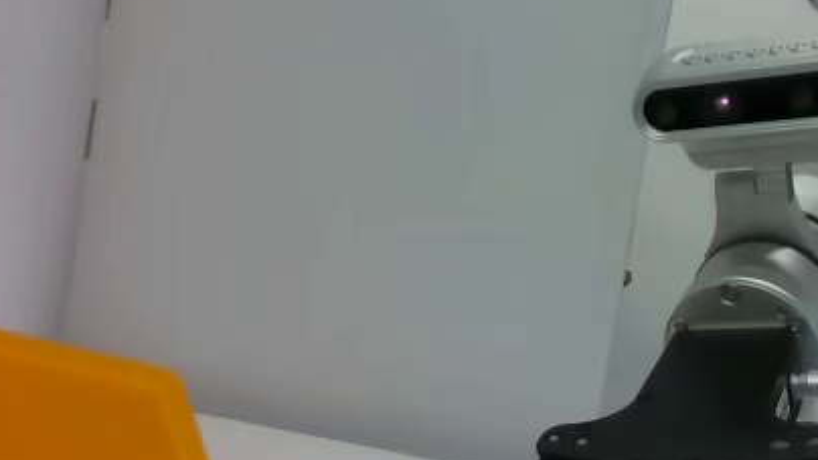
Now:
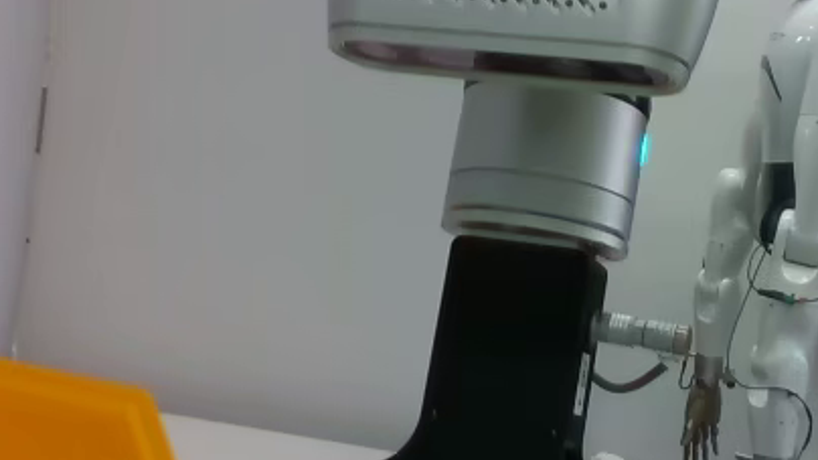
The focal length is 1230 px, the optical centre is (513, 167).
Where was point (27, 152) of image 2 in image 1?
[76, 159]
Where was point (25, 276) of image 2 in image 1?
[71, 278]
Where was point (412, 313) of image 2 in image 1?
[439, 321]
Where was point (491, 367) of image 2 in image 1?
moved
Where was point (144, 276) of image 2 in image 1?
[184, 280]
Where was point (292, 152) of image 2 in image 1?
[327, 164]
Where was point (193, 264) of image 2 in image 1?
[230, 270]
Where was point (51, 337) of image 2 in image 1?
[94, 337]
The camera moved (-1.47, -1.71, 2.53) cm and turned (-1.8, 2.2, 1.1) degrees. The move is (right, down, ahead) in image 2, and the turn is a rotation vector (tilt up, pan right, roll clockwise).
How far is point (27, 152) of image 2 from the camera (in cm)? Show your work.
In image 1: (76, 159)
Lens distortion: small
Corrected for the turn = (76, 159) rotated by (1.8, -2.2, -1.1) degrees = (21, 129)
Parallax in y = 129 − 152 = -23 px
Pixels from centre = 129 − 167 = -38 px
Depth = (focal length × move down − pixels from centre × move ahead) ÷ parallax = (1230 × (-1.71) − (-38) × 2.53) ÷ (-23) = (-2103.3 − (-96.14)) ÷ (-23) = -2007.16 ÷ (-23) = 87.3 cm
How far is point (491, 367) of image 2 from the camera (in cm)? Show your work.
In image 1: it moved, so can't triangulate
Depth ≈ 36.3 cm
